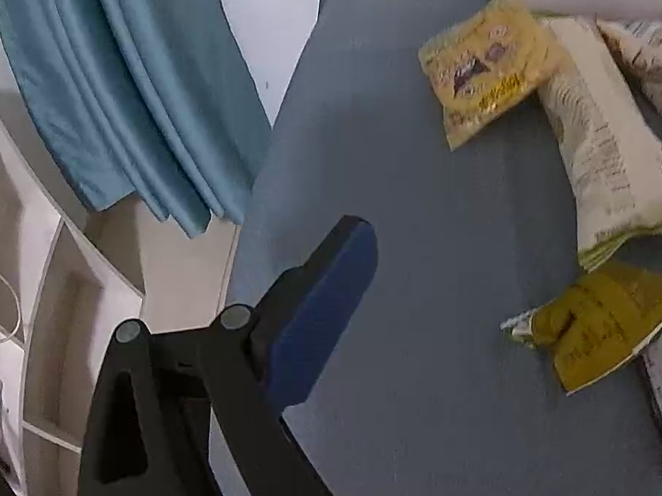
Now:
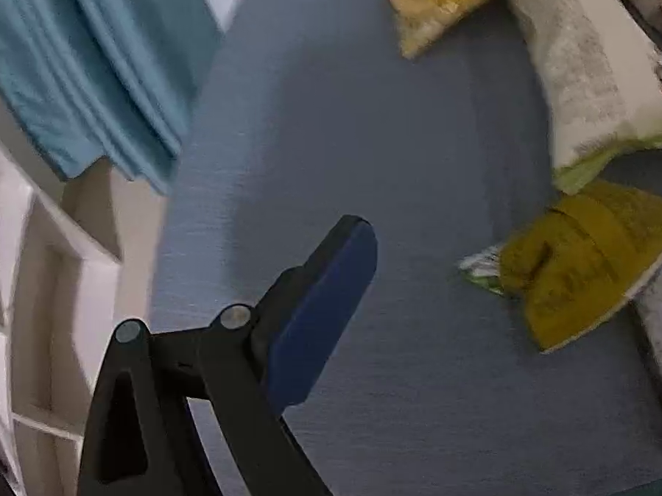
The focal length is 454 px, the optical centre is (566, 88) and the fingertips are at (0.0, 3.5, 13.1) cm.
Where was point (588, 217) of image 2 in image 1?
[603, 290]
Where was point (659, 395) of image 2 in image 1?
[659, 431]
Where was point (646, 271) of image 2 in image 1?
[650, 332]
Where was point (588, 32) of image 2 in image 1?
[606, 135]
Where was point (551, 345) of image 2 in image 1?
[574, 387]
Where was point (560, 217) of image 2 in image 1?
[580, 290]
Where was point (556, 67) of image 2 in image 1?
[580, 164]
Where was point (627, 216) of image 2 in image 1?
[634, 290]
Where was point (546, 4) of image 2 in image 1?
[572, 109]
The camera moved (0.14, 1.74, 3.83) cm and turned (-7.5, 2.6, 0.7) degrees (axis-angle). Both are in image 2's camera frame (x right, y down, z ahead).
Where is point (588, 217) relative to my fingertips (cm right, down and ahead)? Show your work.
Match in image 1: (603, 290)
Lens distortion: too large to triangulate
Depth by eye ≈ 13.1 cm
Right of the camera = (x - centre x) * depth / focal length = (588 - 566) * 13.1 / 454 = 0.6 cm
Down from the camera = (y - centre y) * depth / focal length = (217 - 88) * 13.1 / 454 = 3.7 cm
From the fingertips = (right, down, depth) - fingertips = (0.6, 3.7, 13.1) - (0.0, 3.5, 13.1) = (0.6, 0.2, 0.0) cm
Is that point where the fingertips would close? yes
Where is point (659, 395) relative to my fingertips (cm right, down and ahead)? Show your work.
Match in image 1: (659, 431)
Lens distortion: too large to triangulate
Depth by eye ≈ 12.5 cm
Right of the camera ≈ 3.1 cm
Down from the camera ≈ 10.4 cm
From the fingertips = (right, down, depth) - fingertips = (3.1, 10.4, 12.5) - (0.0, 3.5, 13.1) = (3.1, 6.9, -0.6) cm
Is that point where the fingertips would close? no
